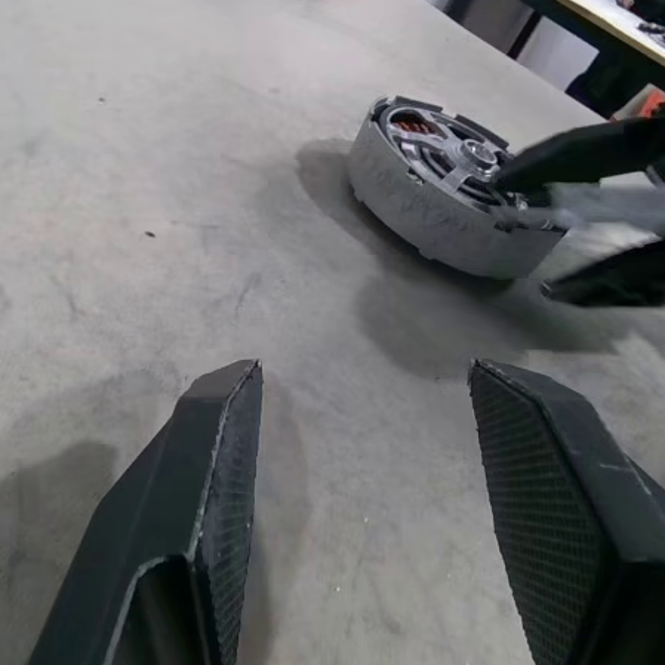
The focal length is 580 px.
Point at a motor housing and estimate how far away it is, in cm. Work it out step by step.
Location: (434, 193)
Edges: (365, 118), (541, 261)
Size in pixels = sqrt((541 - 365)^2 + (261 - 118)^2) = 227 px
Real size: about 8.6 cm
Depth = focal length * real size / size in pixels = 580 * 8.6 / 227 = 22.0 cm
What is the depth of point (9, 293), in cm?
13.2
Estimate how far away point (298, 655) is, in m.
0.104
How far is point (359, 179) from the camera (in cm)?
22.5
